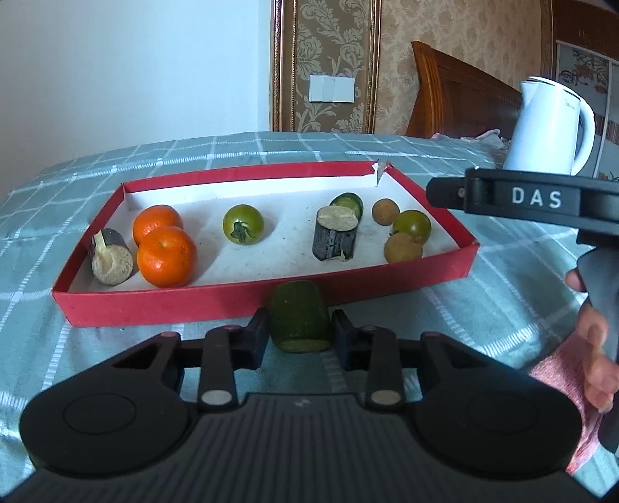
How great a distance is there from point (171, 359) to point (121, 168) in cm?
46.8

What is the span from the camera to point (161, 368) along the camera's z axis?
0.070 meters

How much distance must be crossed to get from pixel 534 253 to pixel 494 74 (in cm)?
173.5

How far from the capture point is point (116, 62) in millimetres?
559

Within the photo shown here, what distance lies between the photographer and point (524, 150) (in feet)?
1.254

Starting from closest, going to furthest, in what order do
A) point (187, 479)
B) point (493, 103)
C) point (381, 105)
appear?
point (187, 479), point (381, 105), point (493, 103)

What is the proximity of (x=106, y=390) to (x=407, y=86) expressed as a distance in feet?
4.235

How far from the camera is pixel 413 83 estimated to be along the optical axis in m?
1.025

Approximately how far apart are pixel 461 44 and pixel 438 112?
22.03 inches

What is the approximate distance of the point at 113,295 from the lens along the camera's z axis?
0.140 meters

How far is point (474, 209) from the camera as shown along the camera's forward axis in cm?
9.9

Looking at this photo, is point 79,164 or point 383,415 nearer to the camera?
point 383,415

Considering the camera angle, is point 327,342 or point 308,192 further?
point 308,192

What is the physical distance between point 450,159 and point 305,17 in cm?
59.0

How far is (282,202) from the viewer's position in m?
0.308

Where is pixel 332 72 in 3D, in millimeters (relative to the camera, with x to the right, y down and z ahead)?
(100, -549, 799)

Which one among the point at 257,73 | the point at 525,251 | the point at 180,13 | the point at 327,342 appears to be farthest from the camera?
the point at 257,73

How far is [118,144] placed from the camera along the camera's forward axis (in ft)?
2.251

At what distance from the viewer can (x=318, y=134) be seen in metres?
0.620

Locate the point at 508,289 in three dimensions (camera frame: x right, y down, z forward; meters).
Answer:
(0.180, 0.039, 0.203)

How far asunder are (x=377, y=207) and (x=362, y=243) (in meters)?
0.044

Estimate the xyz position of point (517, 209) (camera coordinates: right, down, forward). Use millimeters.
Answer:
(81, -13, 86)
